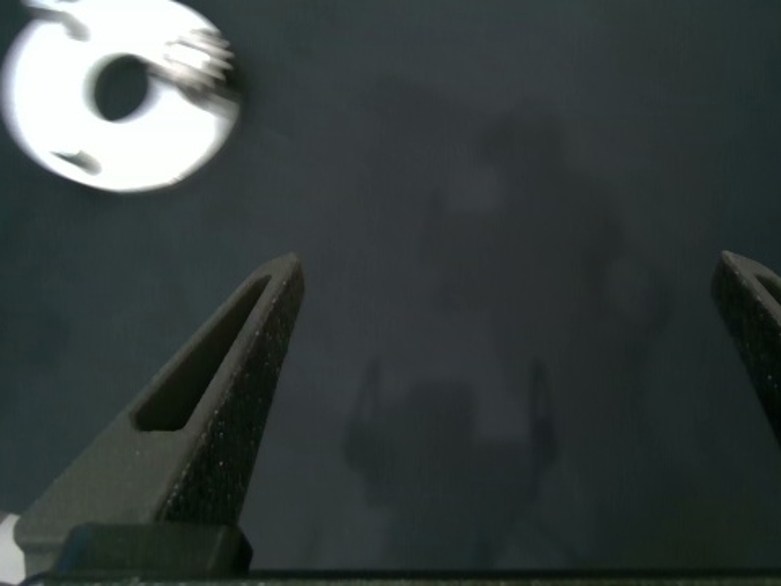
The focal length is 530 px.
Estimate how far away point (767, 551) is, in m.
0.347
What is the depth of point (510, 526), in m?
0.337
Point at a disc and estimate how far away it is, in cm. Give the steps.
Location: (52, 121)
Opposite edges: (0, 96), (233, 96)
Span in pixels = 233 − 0 = 233 px
True span ≈ 15.2 cm
Depth = focal length × true span ÷ span in pixels = 530 × 15.2 ÷ 233 = 34.6 cm
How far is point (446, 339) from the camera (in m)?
0.349
